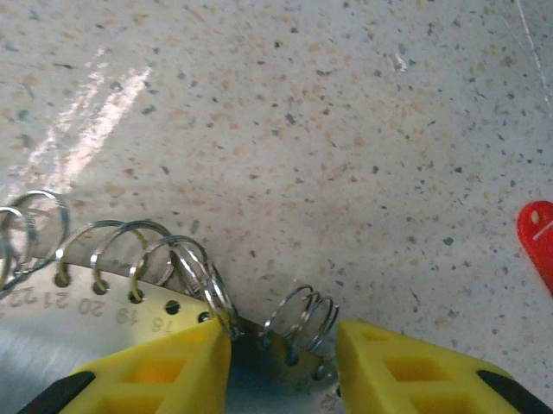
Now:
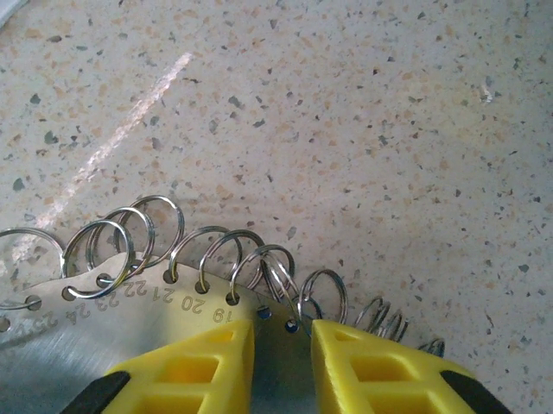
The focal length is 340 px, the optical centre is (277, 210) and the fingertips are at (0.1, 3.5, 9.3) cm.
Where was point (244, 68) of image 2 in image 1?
[126, 49]
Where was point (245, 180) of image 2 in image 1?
[138, 174]
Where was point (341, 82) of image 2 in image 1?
[240, 58]
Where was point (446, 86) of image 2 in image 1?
[356, 57]
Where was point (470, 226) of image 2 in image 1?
[390, 203]
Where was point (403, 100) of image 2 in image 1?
[310, 74]
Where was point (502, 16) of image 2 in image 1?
out of view
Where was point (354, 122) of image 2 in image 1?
[257, 102]
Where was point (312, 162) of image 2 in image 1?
[212, 149]
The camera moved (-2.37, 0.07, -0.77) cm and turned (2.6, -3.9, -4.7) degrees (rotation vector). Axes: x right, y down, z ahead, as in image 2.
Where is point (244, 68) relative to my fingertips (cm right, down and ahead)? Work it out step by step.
Same point in image 1: (126, 49)
Lens distortion: small
With the camera's turn undone = (126, 49) rotated by (-2.6, 3.9, 4.7) degrees = (168, 61)
Shift in x = 168 − 244 = -76 px
Pixels from centre = 168 − 277 = -109 px
Depth = (focal length × move right − pixels from centre × move ahead) ÷ shift = (340 × (-2.37) − (-109) × (-0.77)) ÷ (-76) = (-805.8 − 83.93) ÷ (-76) = -889.73 ÷ (-76) = 11.7 cm
Right of the camera = (x − centre x) × depth ÷ focal length = (244 − 277) × 11.7 ÷ 340 = -1.1 cm
Down from the camera = (y − centre y) × depth ÷ focal length = (68 − 210) × 11.7 ÷ 340 = -4.9 cm
Offset = (right, down, depth) − fingertips = (-1.1, -4.9, 11.7) − (0.1, 3.5, 9.3) = (-1.2, -8.4, 2.4) cm
Would the fingertips close on that exact spot? no
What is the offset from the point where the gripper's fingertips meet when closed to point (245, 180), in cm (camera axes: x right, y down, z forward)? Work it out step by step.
Same point in image 1: (138, 174)
Lens distortion: small
With the camera's turn undone = (138, 174) rotated by (-2.6, 3.9, 4.7) degrees = (168, 180)
Shift in x = 168 − 245 = -77 px
Pixels from centre = 168 − 277 = -109 px
Depth = (focal length × move right − pixels from centre × move ahead) ÷ shift = (340 × (-2.37) − (-109) × (-0.77)) ÷ (-77) = (-805.8 − 83.93) ÷ (-77) = -889.73 ÷ (-77) = 11.6 cm
Right of the camera = (x − centre x) × depth ÷ focal length = (245 − 277) × 11.6 ÷ 340 = -1.1 cm
Down from the camera = (y − centre y) × depth ÷ focal length = (180 − 210) × 11.6 ÷ 340 = -1.0 cm
Offset = (right, down, depth) − fingertips = (-1.1, -1.0, 11.6) − (0.1, 3.5, 9.3) = (-1.2, -4.5, 2.3) cm
Would the fingertips close on that exact spot? no
